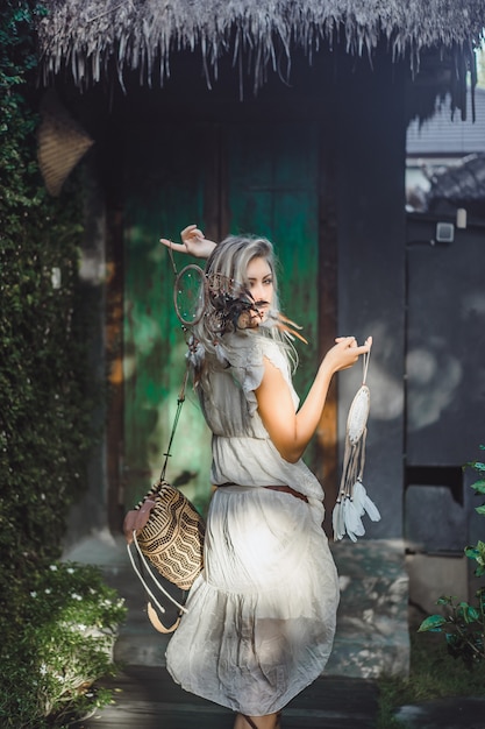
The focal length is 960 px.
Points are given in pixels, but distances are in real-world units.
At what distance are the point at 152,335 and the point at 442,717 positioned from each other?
293cm

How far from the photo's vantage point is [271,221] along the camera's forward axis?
595cm

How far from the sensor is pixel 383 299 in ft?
18.9

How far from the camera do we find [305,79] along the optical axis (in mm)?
5863

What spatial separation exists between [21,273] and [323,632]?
2.39m

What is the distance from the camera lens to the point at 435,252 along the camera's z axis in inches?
228

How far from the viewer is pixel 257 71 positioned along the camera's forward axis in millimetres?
4746

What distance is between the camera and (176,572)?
122 inches

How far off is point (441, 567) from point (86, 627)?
2.39m

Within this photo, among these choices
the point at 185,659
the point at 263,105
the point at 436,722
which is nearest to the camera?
the point at 185,659

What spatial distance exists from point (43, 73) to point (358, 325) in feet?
7.52

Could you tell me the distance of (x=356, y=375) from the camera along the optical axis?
575 cm

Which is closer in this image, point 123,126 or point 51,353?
point 51,353

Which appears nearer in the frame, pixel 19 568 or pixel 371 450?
pixel 19 568

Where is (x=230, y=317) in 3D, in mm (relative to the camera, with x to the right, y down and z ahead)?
(-34, -140, 2859)

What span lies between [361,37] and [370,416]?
85.9 inches

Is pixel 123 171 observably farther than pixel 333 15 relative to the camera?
Yes

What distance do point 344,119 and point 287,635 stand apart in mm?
3734

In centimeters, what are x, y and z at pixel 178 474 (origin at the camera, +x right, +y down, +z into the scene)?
(-40, 69, 609)

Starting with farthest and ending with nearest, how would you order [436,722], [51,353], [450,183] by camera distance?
[450,183] → [51,353] → [436,722]

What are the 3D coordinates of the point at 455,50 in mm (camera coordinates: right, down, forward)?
(1086, -1599, 4918)

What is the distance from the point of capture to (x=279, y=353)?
9.48ft

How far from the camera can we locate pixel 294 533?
2967 mm
